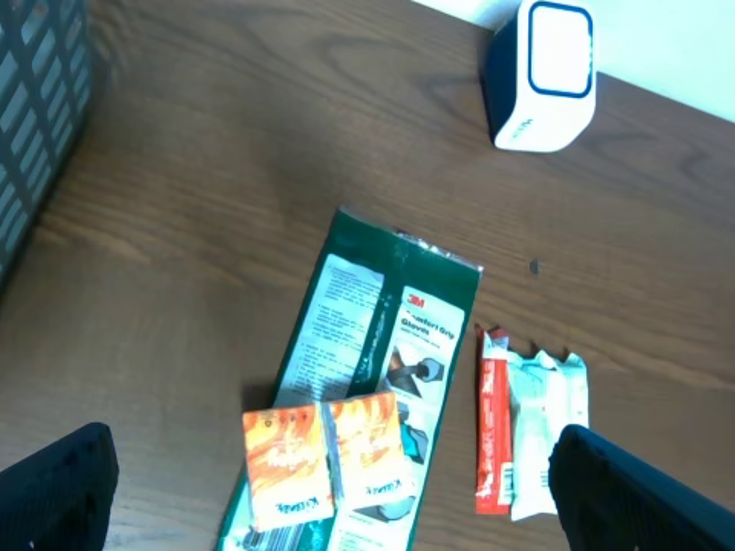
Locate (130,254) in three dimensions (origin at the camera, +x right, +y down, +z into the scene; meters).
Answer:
(-0.182, -0.016, 0.368)

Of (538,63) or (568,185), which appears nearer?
(538,63)

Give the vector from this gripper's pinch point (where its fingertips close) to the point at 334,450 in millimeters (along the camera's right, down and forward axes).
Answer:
(-15, 87, 246)

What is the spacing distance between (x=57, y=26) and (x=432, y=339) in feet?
1.105

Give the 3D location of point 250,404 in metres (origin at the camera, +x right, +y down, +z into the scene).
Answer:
(-0.088, 0.097, 0.367)

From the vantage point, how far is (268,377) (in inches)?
14.85

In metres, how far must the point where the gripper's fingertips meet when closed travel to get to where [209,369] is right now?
0.293

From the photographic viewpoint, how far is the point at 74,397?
0.329 meters

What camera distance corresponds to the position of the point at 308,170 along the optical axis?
0.438m

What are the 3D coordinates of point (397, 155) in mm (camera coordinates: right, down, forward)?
(27, -113, 473)

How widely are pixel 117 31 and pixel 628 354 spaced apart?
55.6 cm

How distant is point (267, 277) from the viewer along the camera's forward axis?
0.398 metres

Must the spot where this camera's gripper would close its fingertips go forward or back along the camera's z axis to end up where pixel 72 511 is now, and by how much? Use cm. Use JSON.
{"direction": "back", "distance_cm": 1.7}

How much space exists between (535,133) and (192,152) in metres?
0.325

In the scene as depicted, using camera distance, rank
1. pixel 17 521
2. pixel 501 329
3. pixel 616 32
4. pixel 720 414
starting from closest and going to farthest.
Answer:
pixel 17 521, pixel 501 329, pixel 720 414, pixel 616 32

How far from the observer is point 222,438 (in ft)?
1.162

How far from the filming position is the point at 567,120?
48.6cm

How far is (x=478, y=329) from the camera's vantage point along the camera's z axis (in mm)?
448

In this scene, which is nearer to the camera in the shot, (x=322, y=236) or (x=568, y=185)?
(x=322, y=236)

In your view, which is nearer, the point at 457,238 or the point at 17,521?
the point at 17,521

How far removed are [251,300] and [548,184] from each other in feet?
1.076

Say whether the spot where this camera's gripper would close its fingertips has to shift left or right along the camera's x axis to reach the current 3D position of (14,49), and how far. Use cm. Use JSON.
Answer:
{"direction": "left", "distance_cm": 16.1}

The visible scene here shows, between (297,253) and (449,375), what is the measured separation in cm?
16.3

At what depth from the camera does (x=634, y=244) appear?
538mm

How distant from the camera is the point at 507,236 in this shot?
0.488m

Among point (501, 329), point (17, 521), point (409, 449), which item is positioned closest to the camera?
point (17, 521)

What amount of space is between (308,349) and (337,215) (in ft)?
0.401
